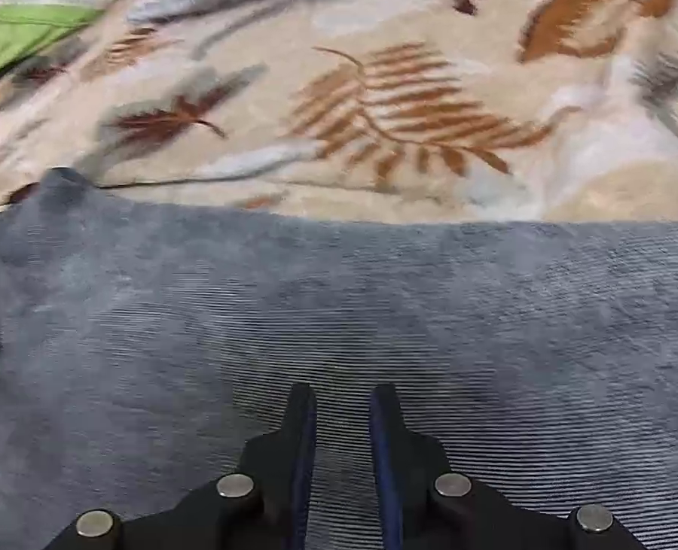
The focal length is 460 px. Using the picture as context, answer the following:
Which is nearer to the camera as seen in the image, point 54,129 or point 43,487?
point 43,487

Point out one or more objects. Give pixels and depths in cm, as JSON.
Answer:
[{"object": "leaf-print blanket", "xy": [405, 104], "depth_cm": 24.3}, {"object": "pants", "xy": [405, 330], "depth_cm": 13.8}]

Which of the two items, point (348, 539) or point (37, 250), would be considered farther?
point (37, 250)

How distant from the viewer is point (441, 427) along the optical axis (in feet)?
0.400

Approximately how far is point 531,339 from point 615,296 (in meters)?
0.028

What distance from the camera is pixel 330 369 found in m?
0.142

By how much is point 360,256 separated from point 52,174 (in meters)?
0.211

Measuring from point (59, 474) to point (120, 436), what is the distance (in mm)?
36

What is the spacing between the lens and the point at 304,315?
0.154 metres

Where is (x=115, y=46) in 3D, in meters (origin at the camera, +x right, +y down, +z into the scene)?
(-0.265, -0.271, 0.453)

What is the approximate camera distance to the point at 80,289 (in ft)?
0.657

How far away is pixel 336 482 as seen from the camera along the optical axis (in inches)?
4.93

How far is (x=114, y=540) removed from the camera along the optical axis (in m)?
0.060

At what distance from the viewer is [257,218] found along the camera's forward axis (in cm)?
18.2

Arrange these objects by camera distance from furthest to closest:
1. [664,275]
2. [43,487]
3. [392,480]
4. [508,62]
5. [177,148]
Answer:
1. [177,148]
2. [508,62]
3. [43,487]
4. [664,275]
5. [392,480]

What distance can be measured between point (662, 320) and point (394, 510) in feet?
0.300

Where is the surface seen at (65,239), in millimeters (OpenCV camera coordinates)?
(-154, -20, 227)

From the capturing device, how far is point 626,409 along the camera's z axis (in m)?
0.104
